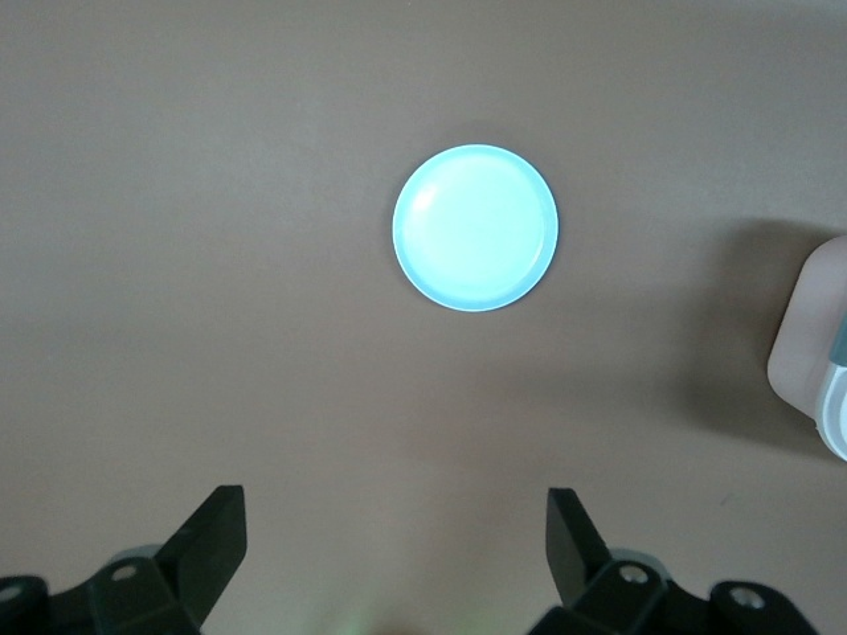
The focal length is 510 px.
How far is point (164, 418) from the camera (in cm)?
66.5
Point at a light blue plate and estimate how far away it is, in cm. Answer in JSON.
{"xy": [474, 212], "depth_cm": 58.6}
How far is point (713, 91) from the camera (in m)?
0.551
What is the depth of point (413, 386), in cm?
63.3
